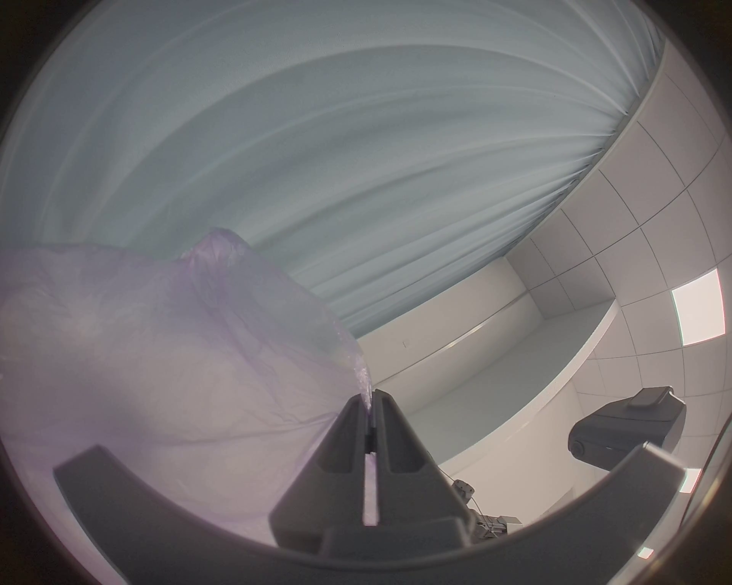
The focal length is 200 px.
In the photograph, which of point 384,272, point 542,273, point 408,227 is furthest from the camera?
point 542,273

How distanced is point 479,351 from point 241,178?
99.18 inches

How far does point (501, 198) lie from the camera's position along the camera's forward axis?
74.2 cm

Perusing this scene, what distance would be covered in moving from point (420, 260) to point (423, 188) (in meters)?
0.499

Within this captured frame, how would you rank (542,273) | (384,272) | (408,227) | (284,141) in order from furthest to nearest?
(542,273)
(384,272)
(408,227)
(284,141)

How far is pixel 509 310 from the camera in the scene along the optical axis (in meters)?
2.092

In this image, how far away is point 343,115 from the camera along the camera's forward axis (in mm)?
269

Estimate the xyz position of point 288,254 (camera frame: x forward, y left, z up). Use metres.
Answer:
(0.483, 0.198, 0.097)

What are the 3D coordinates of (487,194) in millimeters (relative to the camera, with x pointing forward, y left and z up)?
(652, -479, 387)

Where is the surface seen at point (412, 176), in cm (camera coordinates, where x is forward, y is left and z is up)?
(47.0, -12.3, 30.8)

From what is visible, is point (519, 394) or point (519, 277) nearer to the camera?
point (519, 394)

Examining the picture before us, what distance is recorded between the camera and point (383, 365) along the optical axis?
2162mm

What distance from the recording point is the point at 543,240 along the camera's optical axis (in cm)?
155.8

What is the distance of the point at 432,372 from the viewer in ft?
6.863

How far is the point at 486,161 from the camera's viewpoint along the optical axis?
1.594ft

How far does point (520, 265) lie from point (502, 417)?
183.6 centimetres

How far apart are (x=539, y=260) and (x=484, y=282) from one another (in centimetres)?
69.6

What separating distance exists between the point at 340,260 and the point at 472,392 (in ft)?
6.175

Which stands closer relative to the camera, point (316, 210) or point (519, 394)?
point (316, 210)

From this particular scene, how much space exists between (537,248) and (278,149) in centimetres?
243.0

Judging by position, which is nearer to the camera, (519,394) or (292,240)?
(292,240)

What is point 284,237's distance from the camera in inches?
18.41

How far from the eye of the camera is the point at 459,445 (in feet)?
3.370
